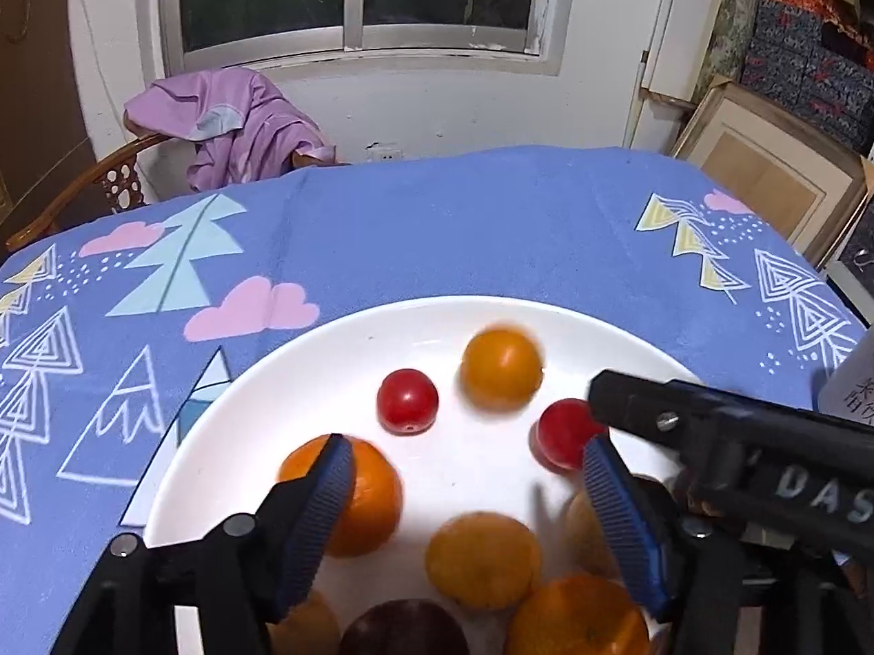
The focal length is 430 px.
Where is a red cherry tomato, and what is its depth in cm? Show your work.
Position in the image: (407, 399)
Edges: (407, 368), (407, 434)
Apparent size = 434 − 368 = 66 px
Real size ≈ 2.8 cm
Depth = focal length × real size ÷ apparent size = 430 × 2.8 ÷ 66 = 18.2 cm
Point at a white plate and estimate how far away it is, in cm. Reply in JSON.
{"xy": [319, 383], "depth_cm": 17.6}
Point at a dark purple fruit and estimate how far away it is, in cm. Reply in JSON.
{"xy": [403, 654], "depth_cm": 9.1}
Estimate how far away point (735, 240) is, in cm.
34.4
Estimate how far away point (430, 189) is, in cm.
33.4
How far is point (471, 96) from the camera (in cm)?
106.1
